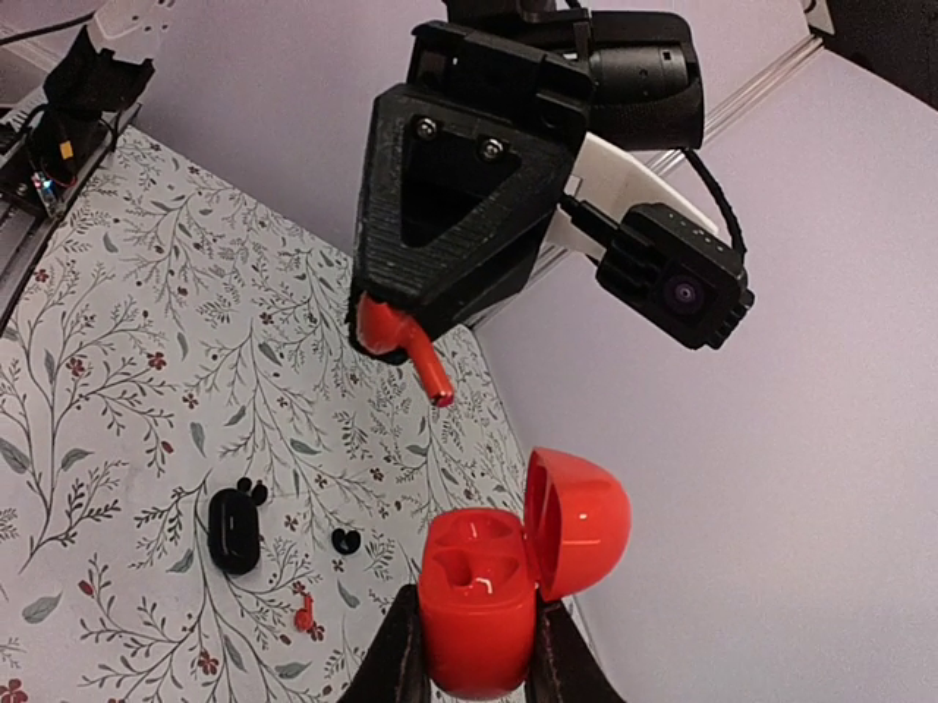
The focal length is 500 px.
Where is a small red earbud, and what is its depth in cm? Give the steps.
Pixel: (386, 328)
Endpoints: (359, 308), (450, 384)
Apparent size = √((450 - 359)² + (384 - 308)²) = 119 px
True size ≈ 2.7 cm
Distance from the camera = focal length · true size / apparent size = 500 · 2.7 / 119 = 11.3 cm
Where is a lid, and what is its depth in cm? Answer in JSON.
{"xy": [578, 508], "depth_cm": 7.7}
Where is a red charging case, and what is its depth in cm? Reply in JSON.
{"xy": [487, 563], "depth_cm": 8.7}
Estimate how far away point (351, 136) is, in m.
0.687
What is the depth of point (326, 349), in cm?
57.4
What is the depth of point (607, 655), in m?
0.591
